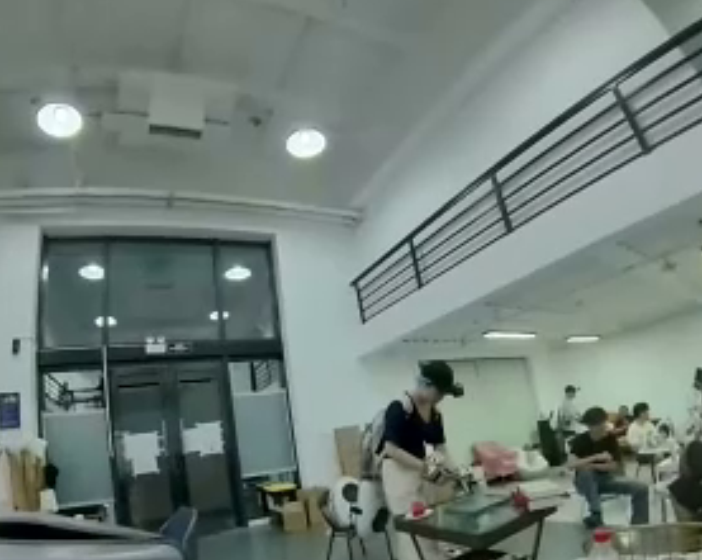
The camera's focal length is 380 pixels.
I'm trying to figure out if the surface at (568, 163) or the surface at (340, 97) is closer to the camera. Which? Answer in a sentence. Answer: Of the surface at (568, 163) and the surface at (340, 97), the shallower in depth is the surface at (568, 163).
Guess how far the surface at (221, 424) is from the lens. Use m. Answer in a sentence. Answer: The surface at (221, 424) has a depth from the camera of 5.08 metres.
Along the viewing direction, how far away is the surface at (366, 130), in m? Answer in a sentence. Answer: The camera sees the surface at (366, 130) at a depth of 5.87 metres.
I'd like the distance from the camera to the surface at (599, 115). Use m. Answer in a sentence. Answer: From the lens, the surface at (599, 115) is about 3.16 metres away.
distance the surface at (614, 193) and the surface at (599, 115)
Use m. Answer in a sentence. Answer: The segment joining the surface at (614, 193) and the surface at (599, 115) has a length of 0.83 metres.
